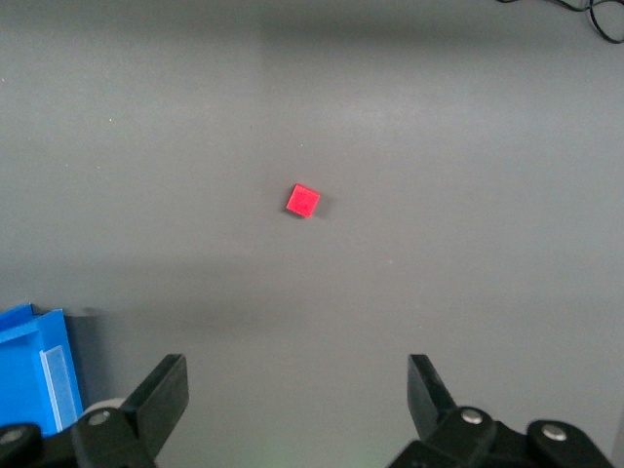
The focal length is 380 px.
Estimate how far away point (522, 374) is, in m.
0.630
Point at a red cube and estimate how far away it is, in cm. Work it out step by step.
Position in the image: (303, 201)
Opposite edges: (297, 215), (308, 188)
Size in the image = √((308 − 297)² + (215 − 188)²) = 29 px
Physical size ≈ 4.1 cm
Depth = focal length × physical size ÷ size in the image = 380 × 4.1 ÷ 29 = 53.7 cm
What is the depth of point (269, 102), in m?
0.534
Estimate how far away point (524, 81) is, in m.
0.543
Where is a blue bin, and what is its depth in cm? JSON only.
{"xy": [24, 375], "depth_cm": 57.1}
